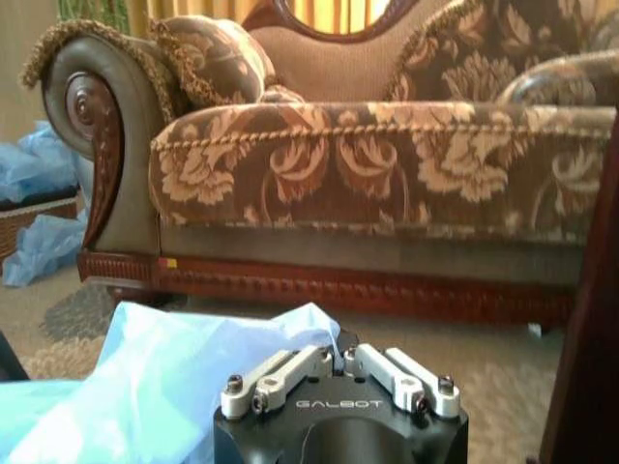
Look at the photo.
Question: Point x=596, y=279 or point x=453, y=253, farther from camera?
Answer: point x=453, y=253

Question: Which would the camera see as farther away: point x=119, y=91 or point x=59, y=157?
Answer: point x=59, y=157

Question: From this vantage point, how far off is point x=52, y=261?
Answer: ~118.9 cm

